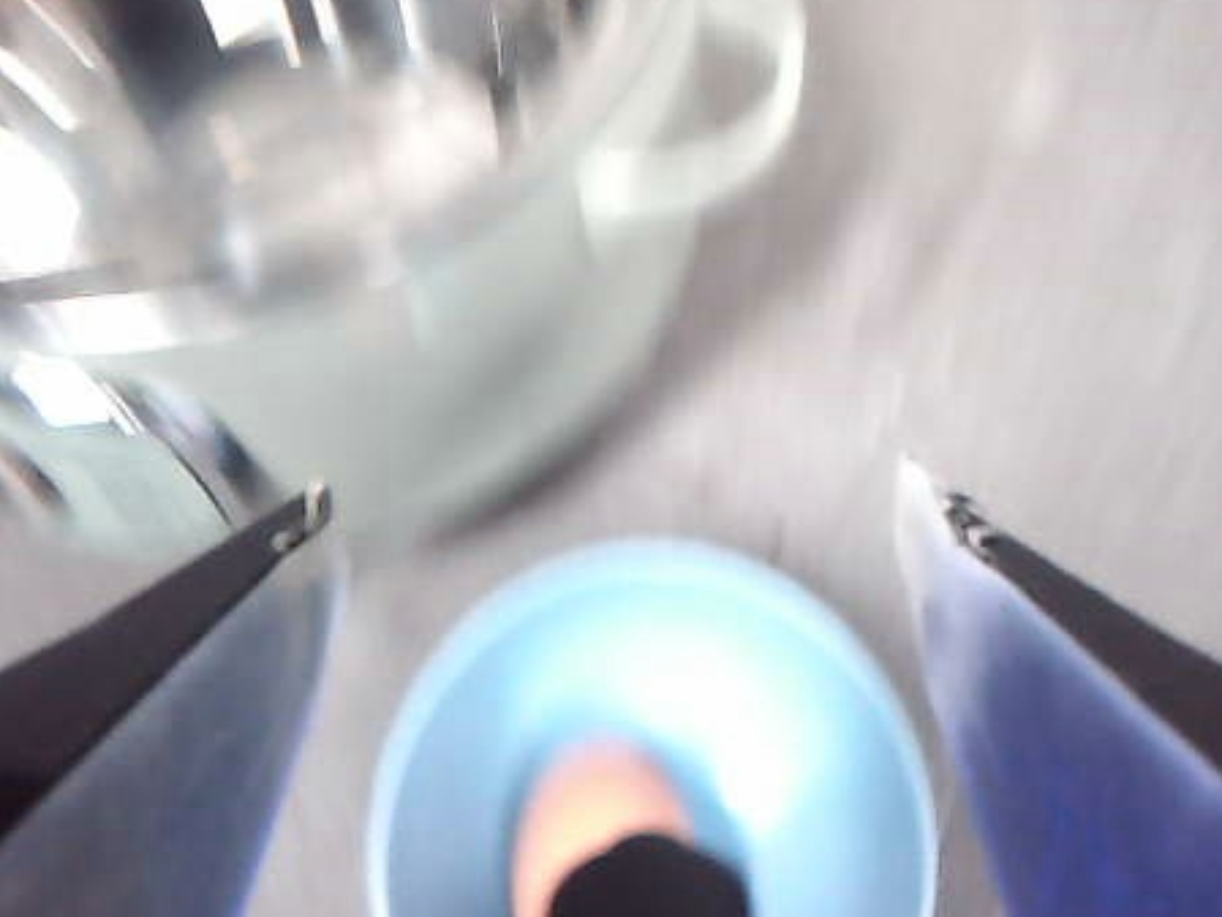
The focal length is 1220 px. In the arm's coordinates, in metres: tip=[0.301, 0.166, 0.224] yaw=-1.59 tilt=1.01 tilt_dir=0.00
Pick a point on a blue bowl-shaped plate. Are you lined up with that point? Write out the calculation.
Blue bowl-shaped plate: pixel (689, 651)
Where the gripper would land if lowered vertically: (639, 873)
Error right in the image ≈ 0.012 m
Error up in the image ≈ 0.050 m
Image right, in the arm's axes = (cos(yaw), sin(yaw)) = (cos(-1.59), sin(-1.59)) = (-0.019, -1.000)
Image up, in the arm's axes = (-sin(yaw), cos(yaw)) = (1.000, -0.019)
Move = error right * image right + error up * image up = 0.012 * (-0.019, -1.000) + 0.050 * (1.000, -0.019) = (0.050, -0.013) m
Goal = tip + move = (0.301, 0.166) + (0.050, -0.013) = (0.351, 0.153) m
Distance to move = sqrt(0.050^2 + (-0.013)^2) = 0.052 m
Lined up (within 0.02 m)? 0.052 >= 0.02, so no
